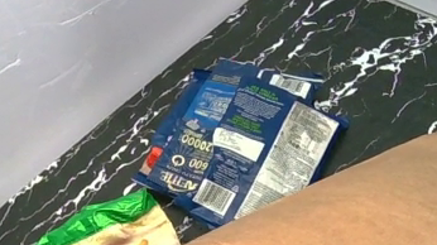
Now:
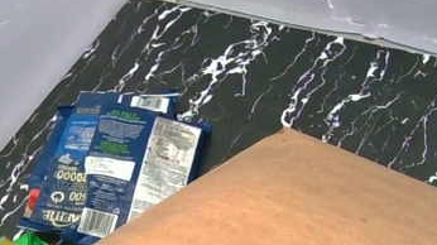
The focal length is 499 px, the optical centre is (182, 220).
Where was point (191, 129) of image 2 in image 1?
[328, 121]
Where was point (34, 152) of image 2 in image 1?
[160, 108]
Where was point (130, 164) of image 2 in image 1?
[259, 145]
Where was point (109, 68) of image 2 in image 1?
[251, 38]
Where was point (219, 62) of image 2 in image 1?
[371, 54]
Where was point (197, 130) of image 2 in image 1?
[334, 124]
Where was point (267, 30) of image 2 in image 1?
[433, 30]
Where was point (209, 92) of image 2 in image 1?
[353, 85]
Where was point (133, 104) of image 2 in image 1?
[272, 82]
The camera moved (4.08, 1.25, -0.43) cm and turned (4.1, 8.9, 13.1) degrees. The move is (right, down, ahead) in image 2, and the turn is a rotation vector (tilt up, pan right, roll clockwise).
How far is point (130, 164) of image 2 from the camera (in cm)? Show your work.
Match in image 1: (259, 145)
Lens distortion: small
Corrected for the turn = (259, 145) rotated by (-4.1, -8.9, -13.1) degrees = (167, 175)
Parallax in x = 167 − 130 = 37 px
Pixels from centre = 167 − 182 = -15 px
Depth = (focal length × move right − pixels from centre × move ahead) / parallax = (499 × 4.08 − (-15) × (-0.43)) / 37 = (2035.92 − 6.45) / 37 = 2029.47 / 37 = 54.9 cm
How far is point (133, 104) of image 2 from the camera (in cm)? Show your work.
Match in image 1: (272, 82)
Lens distortion: small
Corrected for the turn = (272, 82) rotated by (-4.1, -8.9, -13.1) degrees = (165, 113)
Parallax in x = 165 − 133 = 32 px
Pixels from centre = 165 − 182 = -17 px
Depth = (focal length × move right − pixels from centre × move ahead) / parallax = (499 × 4.08 − (-17) × (-0.43)) / 32 = (2035.92 − 7.31) / 32 = 2028.61 / 32 = 63.4 cm
